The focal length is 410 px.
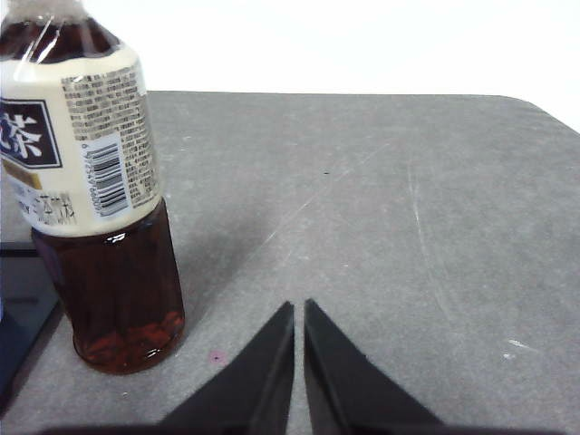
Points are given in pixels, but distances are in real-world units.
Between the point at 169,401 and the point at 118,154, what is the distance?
0.449ft

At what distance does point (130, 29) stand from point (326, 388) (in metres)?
0.677

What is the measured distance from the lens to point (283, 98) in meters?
0.669

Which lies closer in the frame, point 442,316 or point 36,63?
point 36,63

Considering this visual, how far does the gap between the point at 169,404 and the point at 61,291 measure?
83mm

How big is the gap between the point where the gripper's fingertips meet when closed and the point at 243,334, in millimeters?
152

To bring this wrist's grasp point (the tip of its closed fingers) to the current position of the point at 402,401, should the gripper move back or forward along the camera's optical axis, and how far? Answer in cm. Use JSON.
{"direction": "back", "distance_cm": 5.2}

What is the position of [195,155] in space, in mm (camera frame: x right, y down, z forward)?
(-119, -71, 478)

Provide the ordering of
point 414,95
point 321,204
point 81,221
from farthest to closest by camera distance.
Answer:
point 414,95 → point 321,204 → point 81,221

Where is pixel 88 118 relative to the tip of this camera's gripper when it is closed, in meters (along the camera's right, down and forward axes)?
(-0.081, -0.067, 0.035)

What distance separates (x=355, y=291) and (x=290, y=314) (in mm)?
198

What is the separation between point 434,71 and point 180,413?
0.701 meters

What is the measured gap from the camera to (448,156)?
0.502 metres

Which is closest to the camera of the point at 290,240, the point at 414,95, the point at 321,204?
the point at 290,240

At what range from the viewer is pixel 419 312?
11.24 inches

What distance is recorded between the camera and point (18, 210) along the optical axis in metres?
0.370

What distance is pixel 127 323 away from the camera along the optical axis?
0.717 feet

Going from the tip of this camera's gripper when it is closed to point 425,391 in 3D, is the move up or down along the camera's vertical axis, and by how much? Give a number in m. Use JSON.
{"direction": "down", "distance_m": 0.071}

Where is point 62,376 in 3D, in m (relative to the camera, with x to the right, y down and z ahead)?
(-0.134, 0.091, 0.233)

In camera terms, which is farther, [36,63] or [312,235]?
[312,235]

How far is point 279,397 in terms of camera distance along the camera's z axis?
0.299 feet

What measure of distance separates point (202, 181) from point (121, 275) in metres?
0.235

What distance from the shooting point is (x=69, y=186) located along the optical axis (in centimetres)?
16.7

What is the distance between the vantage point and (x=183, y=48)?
25.14 inches

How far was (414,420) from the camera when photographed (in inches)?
2.60

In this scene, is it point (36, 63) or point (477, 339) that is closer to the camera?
point (36, 63)

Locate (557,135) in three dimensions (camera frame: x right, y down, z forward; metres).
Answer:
(0.365, -0.113, 0.576)
